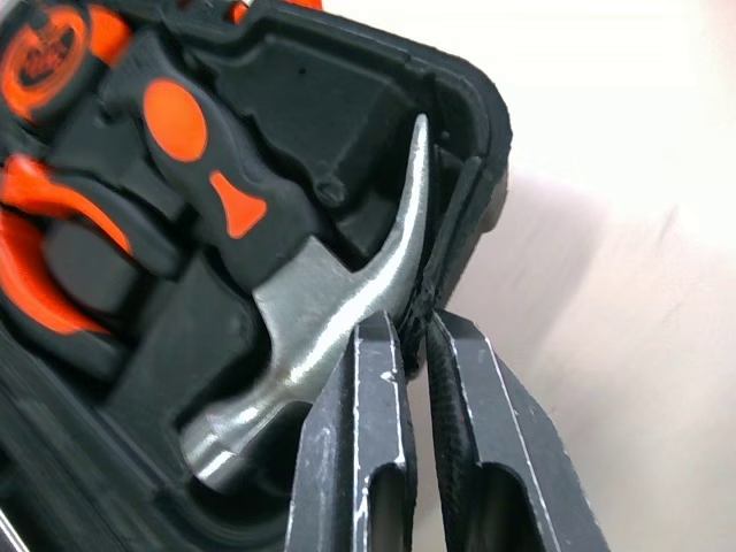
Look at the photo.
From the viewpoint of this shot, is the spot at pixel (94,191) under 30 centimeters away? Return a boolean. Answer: true
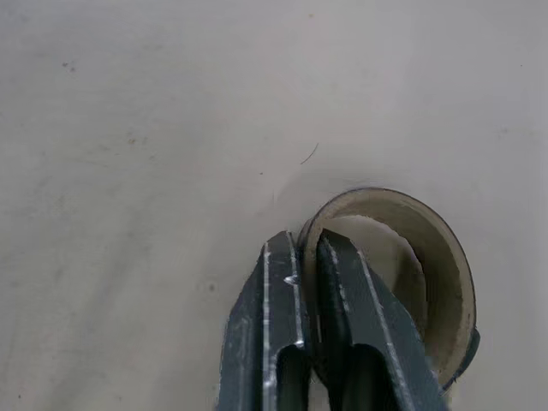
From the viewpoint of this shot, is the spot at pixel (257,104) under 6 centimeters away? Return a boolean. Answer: false
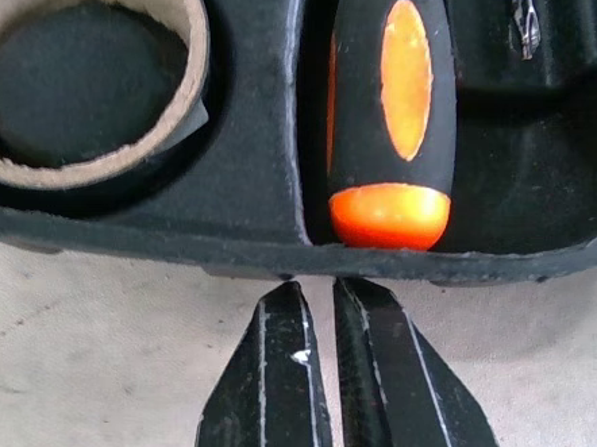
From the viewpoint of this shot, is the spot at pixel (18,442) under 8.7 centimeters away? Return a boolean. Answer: false
